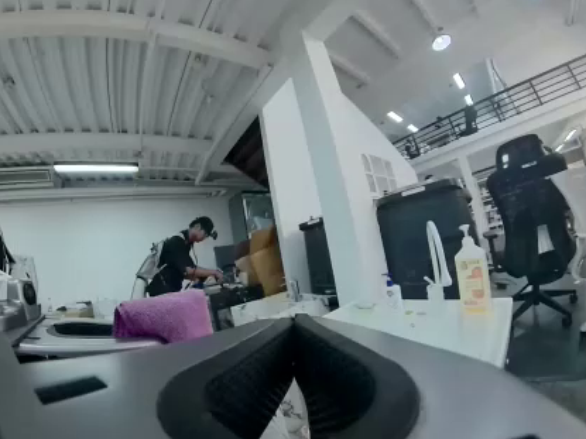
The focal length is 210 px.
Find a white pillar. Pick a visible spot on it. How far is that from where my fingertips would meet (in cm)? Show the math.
Where the fingertips would meet: pixel (278, 311), depth ≈ 10.7 cm
White pillar: pixel (349, 209), depth ≈ 111.1 cm
Ahead = object depth - fingertip depth = 111.1 - 10.7 = 100.4 cm
Right of the fingertips ≈ 31.5 cm
Down from the fingertips ≈ -6.2 cm
Straight-line distance = sqrt(ahead^2 + right^2 + down^2) = sqrt(100.4^2 + 31.5^2 + (-6.2)^2) = 105.4 cm
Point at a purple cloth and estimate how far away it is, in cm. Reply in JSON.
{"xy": [172, 316], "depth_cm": 13.5}
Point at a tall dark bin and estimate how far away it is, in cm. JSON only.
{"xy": [405, 212], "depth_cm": 116.0}
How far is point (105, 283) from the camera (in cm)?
284.5
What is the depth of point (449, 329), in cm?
53.8
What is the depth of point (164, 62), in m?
1.598
